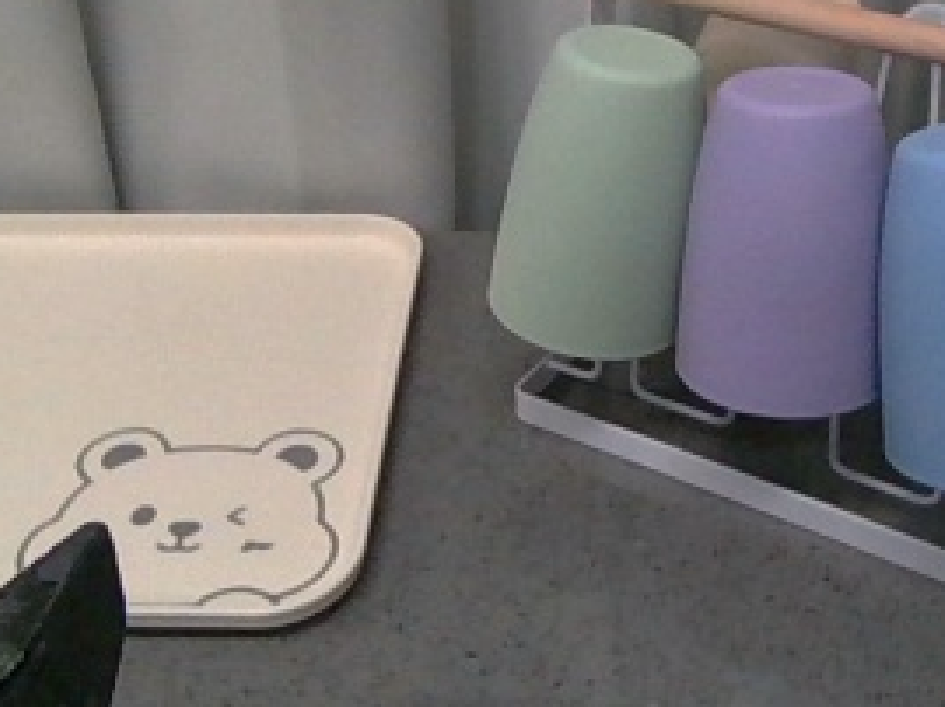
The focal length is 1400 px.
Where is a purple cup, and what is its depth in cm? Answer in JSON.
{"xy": [785, 197], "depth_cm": 45.5}
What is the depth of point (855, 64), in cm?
51.9
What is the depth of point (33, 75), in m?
0.678
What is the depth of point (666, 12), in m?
0.549
